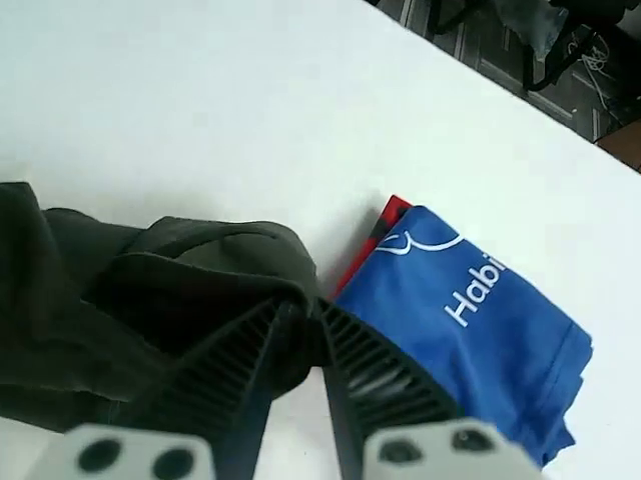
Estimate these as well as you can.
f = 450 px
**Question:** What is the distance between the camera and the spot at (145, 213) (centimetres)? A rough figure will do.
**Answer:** Approx. 29cm.

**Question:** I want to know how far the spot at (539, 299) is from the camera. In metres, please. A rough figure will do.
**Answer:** Approx. 0.31m.

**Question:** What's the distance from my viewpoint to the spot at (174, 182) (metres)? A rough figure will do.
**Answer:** Approx. 0.30m.

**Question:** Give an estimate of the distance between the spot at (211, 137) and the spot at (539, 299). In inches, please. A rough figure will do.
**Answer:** Approx. 10in.

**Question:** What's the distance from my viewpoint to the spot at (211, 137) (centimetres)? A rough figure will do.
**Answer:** Approx. 32cm.

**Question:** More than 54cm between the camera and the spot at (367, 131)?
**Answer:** No.

